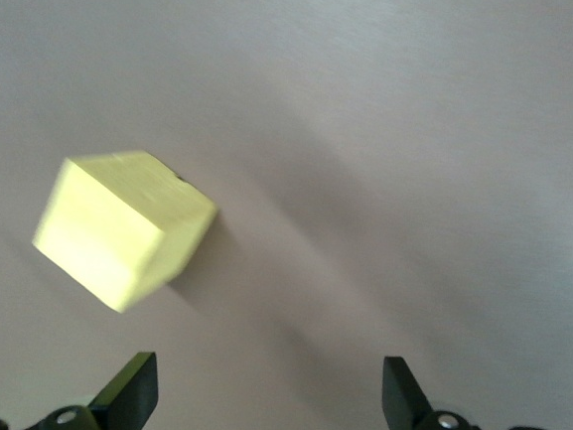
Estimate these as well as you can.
Query: By how much, and which way, is the yellow block off to the side of the gripper?
Result: left 3.0 inches
Query: What's the along-axis gap between the gripper tips and the yellow block?
Result: 1.3 inches
Query: Determine the vertical component, in the gripper camera image, of the yellow block's offset from the gripper's pointing line.
Result: up 2.4 inches
